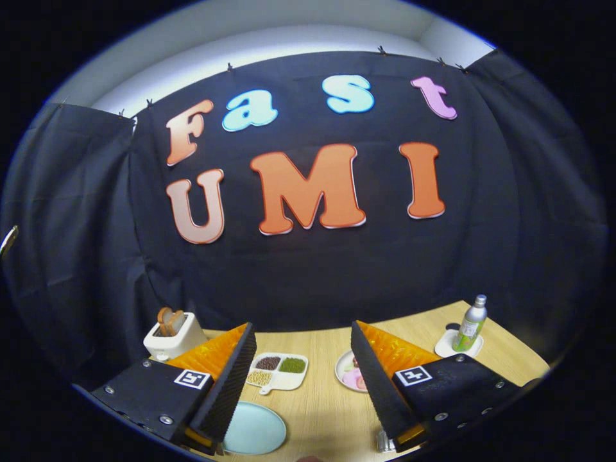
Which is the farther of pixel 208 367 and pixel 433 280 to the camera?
pixel 433 280

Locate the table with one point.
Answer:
[323,410]

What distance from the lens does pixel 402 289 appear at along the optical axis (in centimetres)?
71.9

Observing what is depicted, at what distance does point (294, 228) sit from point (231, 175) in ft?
1.071

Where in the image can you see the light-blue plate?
(254,428)

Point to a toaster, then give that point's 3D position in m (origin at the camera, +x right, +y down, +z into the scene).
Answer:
[174,335], at (-0.342, 0.302, 0.393)

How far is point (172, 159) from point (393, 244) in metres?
1.009

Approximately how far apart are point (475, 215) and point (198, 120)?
4.154ft

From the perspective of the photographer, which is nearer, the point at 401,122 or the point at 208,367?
the point at 208,367

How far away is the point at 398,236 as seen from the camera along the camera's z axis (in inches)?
27.17

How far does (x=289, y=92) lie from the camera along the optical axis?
2.167ft

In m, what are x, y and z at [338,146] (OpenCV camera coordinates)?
(0.104, -0.330, 0.660)

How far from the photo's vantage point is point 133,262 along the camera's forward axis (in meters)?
0.770

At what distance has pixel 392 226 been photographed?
0.687 metres

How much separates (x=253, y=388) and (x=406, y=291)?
65.2 centimetres

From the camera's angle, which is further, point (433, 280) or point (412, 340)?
point (433, 280)

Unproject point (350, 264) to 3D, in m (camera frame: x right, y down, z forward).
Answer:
(0.150, 0.132, 0.719)

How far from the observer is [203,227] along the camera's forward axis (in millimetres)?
776

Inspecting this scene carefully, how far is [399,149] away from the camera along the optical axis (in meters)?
0.642

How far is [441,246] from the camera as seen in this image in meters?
0.684
